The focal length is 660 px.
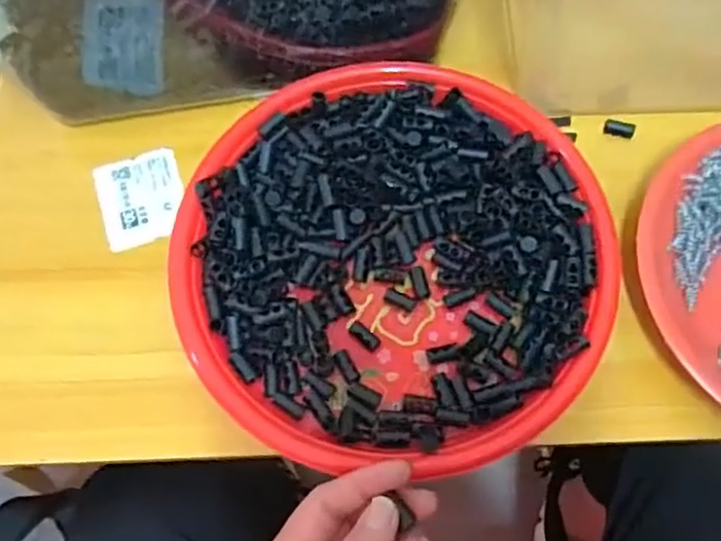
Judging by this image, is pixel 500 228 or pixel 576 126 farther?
pixel 576 126

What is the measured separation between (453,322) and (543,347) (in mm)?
52

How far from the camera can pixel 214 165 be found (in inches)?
15.32

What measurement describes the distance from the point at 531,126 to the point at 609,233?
3.19 inches

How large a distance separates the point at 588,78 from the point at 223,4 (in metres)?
0.24

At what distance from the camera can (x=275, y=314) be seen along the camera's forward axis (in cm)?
35.5

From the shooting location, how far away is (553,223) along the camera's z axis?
0.37 meters

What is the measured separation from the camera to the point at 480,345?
1.197ft

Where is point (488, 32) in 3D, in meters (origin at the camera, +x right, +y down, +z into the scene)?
(0.089, -0.165, 0.454)

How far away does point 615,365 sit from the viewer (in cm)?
38.3

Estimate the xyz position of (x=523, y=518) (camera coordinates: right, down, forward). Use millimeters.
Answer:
(198, 299, 790)

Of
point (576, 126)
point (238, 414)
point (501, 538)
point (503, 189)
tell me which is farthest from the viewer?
point (501, 538)

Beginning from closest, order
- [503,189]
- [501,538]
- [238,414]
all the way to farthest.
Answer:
[238,414], [503,189], [501,538]

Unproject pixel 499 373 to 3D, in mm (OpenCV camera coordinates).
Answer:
(76, 56, 358)

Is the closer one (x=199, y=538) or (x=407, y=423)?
(x=407, y=423)

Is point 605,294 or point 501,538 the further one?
point 501,538

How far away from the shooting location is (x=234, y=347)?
360 millimetres

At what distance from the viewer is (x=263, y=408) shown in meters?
0.35

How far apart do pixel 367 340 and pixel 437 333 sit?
41 mm

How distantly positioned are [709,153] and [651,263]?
0.275 ft

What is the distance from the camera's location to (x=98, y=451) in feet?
1.32

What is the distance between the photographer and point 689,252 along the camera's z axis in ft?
1.23

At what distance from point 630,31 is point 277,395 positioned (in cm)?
31.9
